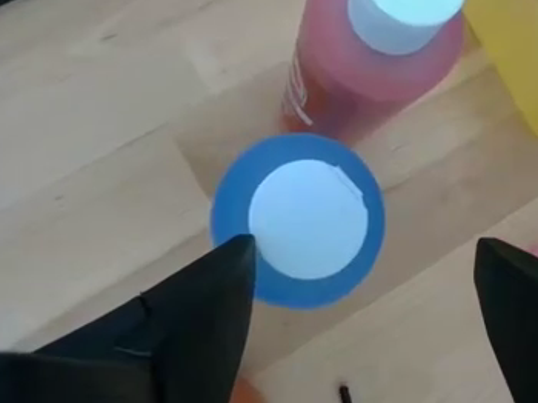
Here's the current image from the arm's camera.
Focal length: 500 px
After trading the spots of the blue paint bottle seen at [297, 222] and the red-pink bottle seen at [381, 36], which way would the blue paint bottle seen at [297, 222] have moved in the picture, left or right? right
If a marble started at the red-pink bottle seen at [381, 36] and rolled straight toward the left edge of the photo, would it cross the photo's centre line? yes
